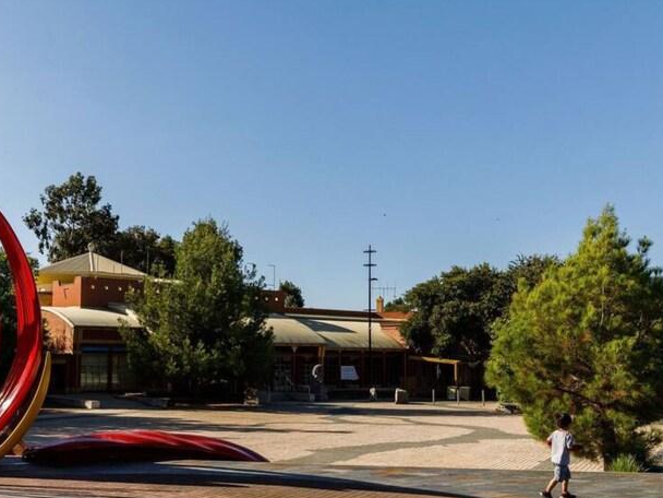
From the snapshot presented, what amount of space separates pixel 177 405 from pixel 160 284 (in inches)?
207

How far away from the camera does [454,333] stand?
48010mm

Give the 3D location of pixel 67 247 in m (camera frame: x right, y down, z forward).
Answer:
(-19.37, -0.14, 64.36)

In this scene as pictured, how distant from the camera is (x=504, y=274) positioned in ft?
161

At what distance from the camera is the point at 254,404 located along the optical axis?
3777 centimetres

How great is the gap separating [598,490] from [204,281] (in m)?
26.7

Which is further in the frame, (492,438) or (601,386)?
(492,438)

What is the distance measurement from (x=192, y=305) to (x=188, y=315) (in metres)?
0.45

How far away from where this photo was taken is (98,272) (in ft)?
154

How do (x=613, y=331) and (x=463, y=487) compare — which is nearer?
(x=463, y=487)

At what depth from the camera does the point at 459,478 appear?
12.6 m

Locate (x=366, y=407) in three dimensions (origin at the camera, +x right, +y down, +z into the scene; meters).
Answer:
(1.45, 6.53, 36.78)

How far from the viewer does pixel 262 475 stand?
12.2 meters

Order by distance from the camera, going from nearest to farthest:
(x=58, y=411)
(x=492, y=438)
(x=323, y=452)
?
(x=323, y=452)
(x=492, y=438)
(x=58, y=411)

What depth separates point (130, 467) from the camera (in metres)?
12.6

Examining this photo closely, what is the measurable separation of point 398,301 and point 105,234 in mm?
22983

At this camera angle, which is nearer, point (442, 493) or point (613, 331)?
point (442, 493)

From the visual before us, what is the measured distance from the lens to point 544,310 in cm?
1566

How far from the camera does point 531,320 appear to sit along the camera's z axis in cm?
1586

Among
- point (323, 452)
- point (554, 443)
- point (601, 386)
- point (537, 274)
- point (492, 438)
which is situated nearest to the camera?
point (554, 443)

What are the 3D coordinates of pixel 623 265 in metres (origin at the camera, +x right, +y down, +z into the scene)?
(4.89, 0.30, 15.57)

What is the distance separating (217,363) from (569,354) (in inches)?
840

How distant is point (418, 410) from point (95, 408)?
504 inches
